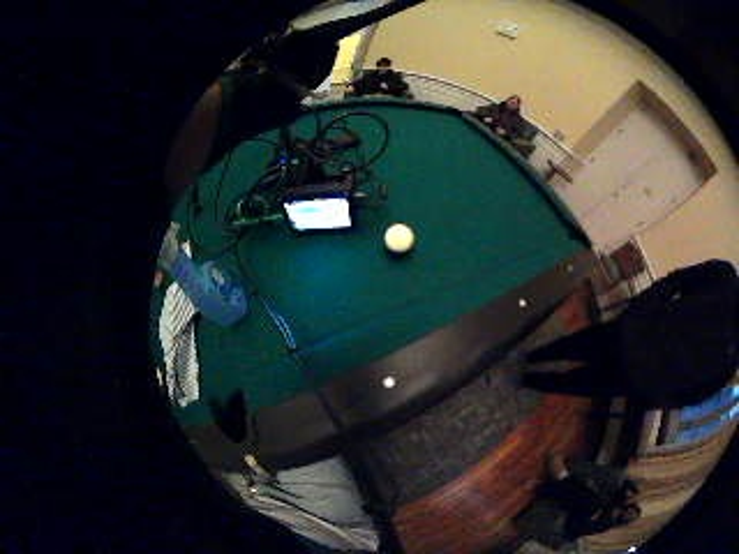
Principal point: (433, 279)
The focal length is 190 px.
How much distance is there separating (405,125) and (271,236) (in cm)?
67.6

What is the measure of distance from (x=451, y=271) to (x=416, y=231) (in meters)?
0.11

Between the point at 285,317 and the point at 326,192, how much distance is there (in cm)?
20.7

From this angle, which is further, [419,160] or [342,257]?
[419,160]

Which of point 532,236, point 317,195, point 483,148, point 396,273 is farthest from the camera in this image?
point 483,148

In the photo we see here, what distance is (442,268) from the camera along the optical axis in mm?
362

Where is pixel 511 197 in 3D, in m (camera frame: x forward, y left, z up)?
(0.556, -0.259, 0.272)

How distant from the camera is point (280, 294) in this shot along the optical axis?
24.7 cm

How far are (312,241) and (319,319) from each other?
0.500 ft

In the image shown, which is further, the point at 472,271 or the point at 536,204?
the point at 536,204

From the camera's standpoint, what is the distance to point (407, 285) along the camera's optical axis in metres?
0.33

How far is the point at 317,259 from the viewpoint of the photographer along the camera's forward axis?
0.29m

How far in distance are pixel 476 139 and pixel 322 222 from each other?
0.83 metres

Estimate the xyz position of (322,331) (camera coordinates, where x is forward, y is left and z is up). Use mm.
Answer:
(252, 171, -80)

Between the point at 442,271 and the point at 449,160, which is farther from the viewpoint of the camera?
the point at 449,160

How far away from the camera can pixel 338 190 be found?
0.24 m

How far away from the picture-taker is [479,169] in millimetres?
577

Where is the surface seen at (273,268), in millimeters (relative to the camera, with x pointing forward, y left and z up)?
(257, 284, 19)

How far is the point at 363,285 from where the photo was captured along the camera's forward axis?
303mm

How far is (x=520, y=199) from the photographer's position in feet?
1.88

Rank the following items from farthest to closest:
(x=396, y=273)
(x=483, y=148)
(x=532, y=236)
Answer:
(x=483, y=148)
(x=532, y=236)
(x=396, y=273)

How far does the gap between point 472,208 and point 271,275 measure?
0.47 meters

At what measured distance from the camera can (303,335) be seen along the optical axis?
0.783 ft
